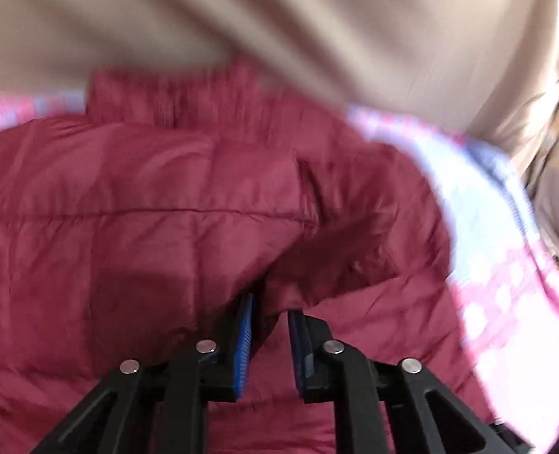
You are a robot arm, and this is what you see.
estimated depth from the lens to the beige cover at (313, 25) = 0.18 metres
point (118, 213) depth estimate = 0.14 metres
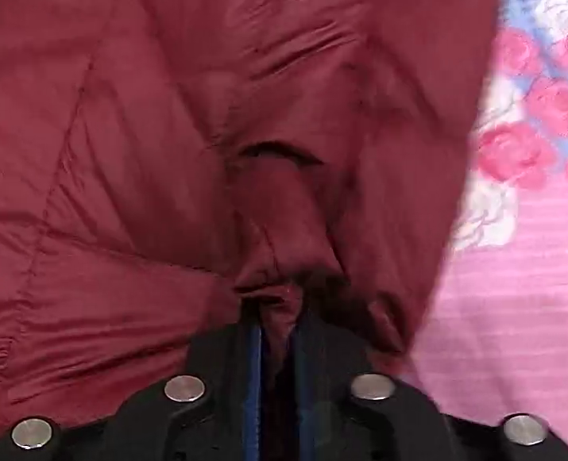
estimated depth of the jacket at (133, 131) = 0.13 metres
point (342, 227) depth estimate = 0.11 metres
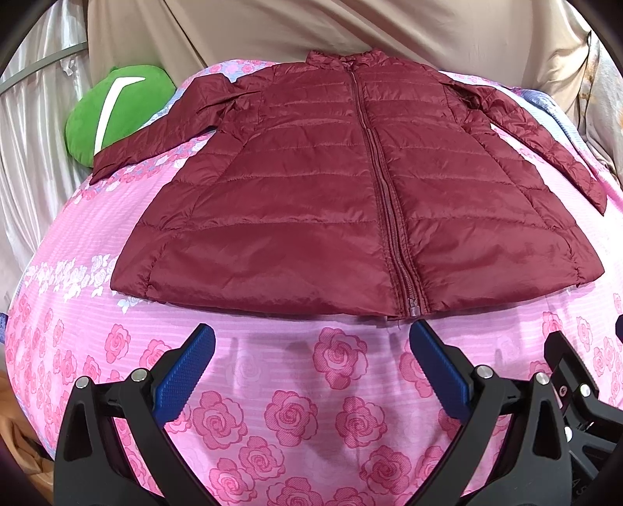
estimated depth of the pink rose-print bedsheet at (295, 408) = 0.11 metres
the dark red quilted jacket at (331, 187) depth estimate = 0.19 metres
